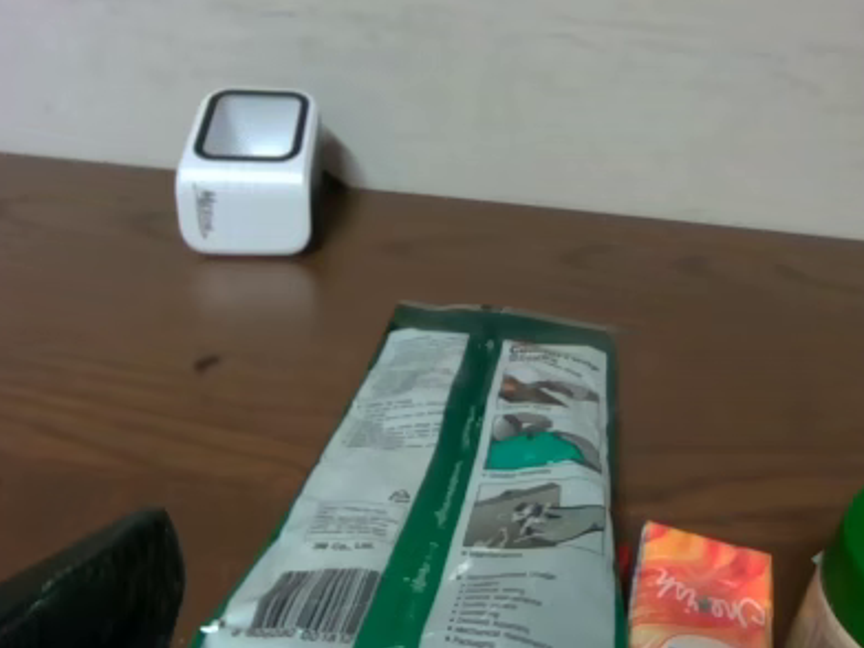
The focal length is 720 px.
What's the depth to the barcode at 311,607 in centimetres? -> 23.1
Figure out the three-component gripper-frame offset to the package at 426,596. [centimetres] Count right and down and forward as positive. -> -3.4, 11.4, 10.2
Going by the picture from the wrist, should the gripper shift up or shift down to point at the barcode at 311,607? -> down
How far does the barcode at 311,607 sit to either side of the jaws in centimetres? Use signs: + is right. -> -7.1
